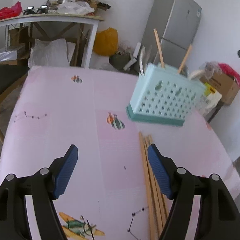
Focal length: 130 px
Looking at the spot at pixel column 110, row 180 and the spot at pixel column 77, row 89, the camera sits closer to the spot at pixel column 110, row 180.
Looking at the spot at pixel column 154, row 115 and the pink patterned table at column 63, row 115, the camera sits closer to the pink patterned table at column 63, row 115.
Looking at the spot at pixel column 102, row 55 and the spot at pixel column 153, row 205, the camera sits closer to the spot at pixel column 153, row 205.
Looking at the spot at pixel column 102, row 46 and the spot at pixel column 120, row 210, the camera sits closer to the spot at pixel column 120, row 210.
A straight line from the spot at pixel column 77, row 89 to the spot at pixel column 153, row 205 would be 13.9 in long.
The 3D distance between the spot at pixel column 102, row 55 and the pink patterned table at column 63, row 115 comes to 63.4 in.
